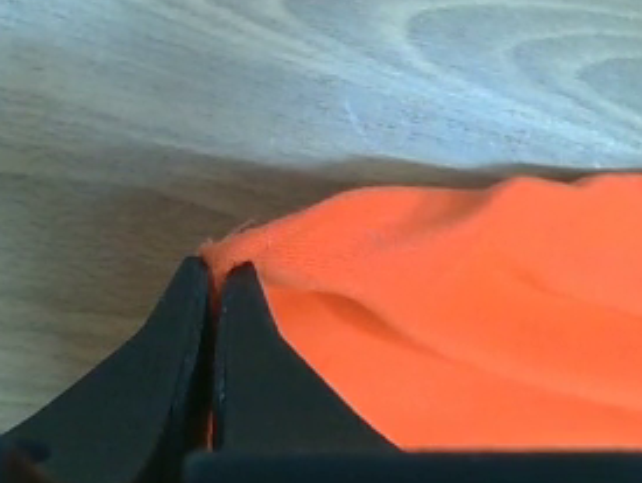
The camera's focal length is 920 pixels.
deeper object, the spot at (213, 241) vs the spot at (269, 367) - The spot at (213, 241).
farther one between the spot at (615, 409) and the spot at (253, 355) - The spot at (615, 409).
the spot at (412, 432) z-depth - 10 inches.
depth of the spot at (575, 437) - 11 inches.
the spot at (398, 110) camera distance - 10 inches.
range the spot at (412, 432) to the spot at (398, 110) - 4 inches.
